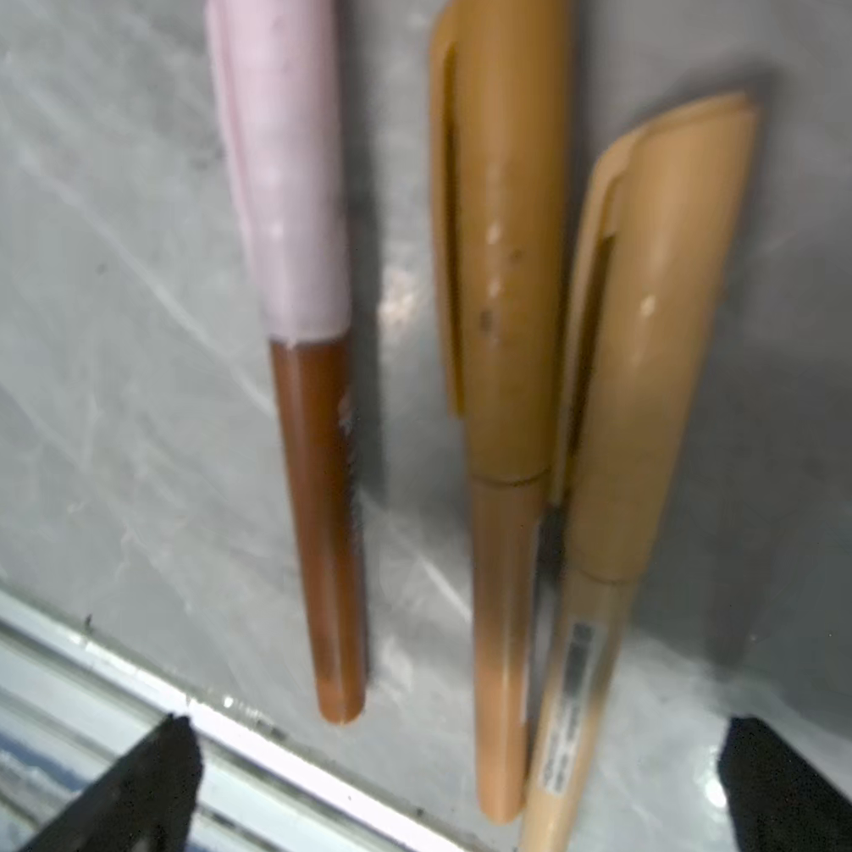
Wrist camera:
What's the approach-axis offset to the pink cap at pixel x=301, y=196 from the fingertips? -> approx. 1.7 centimeters
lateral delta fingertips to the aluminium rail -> left by 3.5 centimeters
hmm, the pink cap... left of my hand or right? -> left
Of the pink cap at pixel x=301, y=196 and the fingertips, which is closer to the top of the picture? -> the pink cap at pixel x=301, y=196
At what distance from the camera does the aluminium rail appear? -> approx. 14.3 centimeters
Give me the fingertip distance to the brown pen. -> approx. 4.0 centimeters
